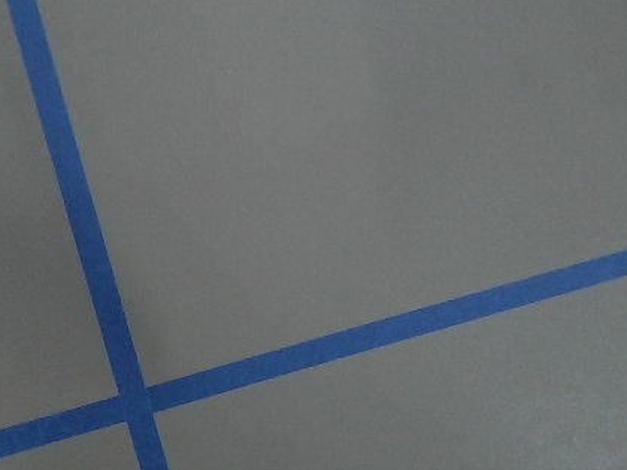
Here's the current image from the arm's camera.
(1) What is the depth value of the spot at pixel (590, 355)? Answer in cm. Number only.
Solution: 27.8
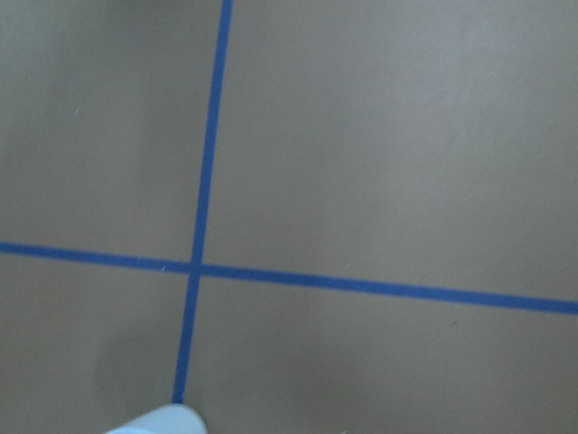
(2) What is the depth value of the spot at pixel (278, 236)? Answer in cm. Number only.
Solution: 37.0
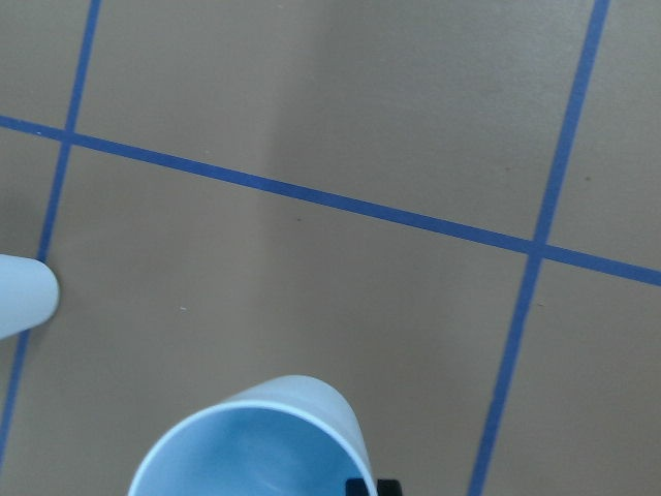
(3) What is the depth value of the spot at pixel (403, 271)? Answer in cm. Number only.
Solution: 35.9
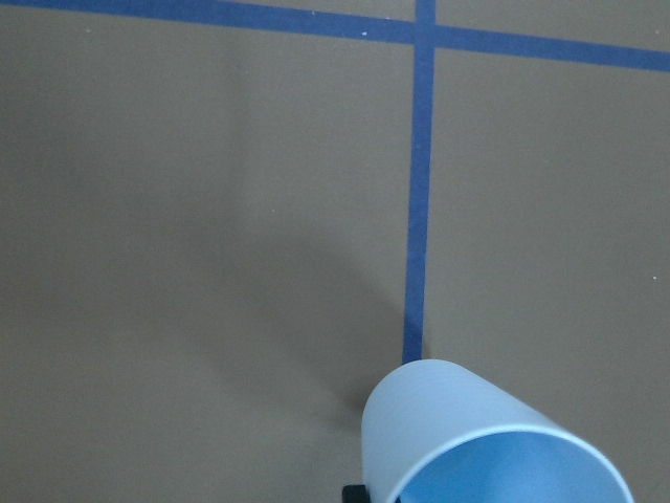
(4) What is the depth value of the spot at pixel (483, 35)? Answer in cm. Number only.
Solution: 22.7
